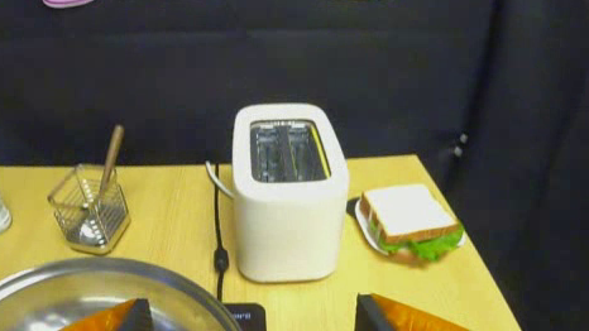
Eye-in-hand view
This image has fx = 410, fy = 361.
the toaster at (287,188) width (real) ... 5.0 in
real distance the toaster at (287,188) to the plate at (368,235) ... 8.1 in
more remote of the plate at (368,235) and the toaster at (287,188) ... the plate
